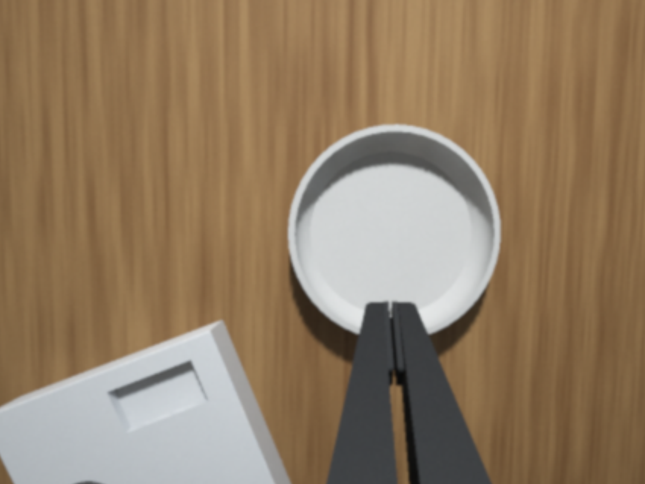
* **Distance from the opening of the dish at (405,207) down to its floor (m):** 0.010
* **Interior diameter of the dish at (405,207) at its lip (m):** 0.072
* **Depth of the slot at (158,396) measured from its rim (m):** 0.004
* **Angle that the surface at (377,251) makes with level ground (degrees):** 0
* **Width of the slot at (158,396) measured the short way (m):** 0.015
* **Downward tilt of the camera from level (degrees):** 90
